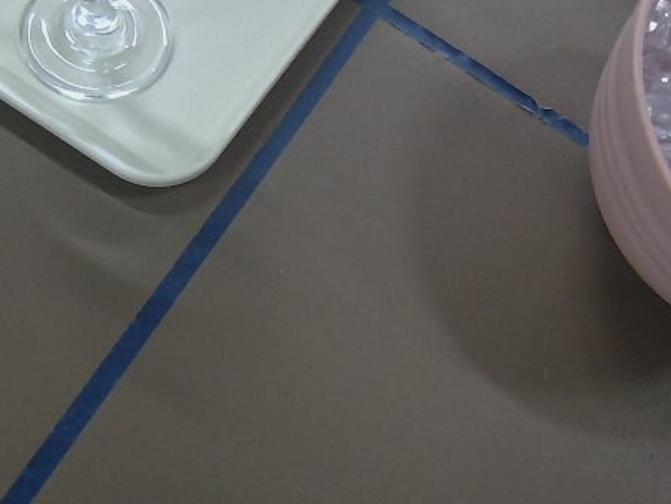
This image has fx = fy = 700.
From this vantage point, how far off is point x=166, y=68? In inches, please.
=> Approx. 13.0 inches.
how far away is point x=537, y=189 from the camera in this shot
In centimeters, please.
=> Approx. 35.4 centimeters.
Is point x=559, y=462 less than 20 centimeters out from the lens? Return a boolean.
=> False
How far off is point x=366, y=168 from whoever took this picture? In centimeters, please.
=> Approx. 33.8 centimeters.
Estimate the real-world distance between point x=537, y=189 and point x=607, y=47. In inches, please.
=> Approx. 4.1 inches.
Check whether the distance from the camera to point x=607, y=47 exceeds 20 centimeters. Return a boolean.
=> True
